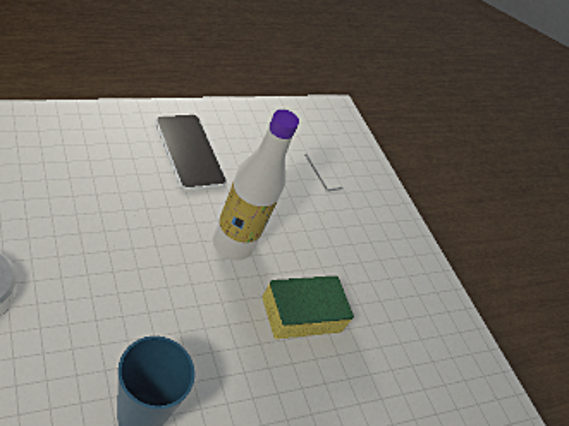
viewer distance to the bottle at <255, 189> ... 72.1 cm
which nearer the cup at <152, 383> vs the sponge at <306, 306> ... The cup
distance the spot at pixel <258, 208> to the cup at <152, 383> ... 23.6 cm
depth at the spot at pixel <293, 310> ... 75.3 cm
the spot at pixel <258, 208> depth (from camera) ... 74.4 cm
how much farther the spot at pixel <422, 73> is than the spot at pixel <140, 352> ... 192.3 cm
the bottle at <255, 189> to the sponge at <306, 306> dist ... 15.9 cm
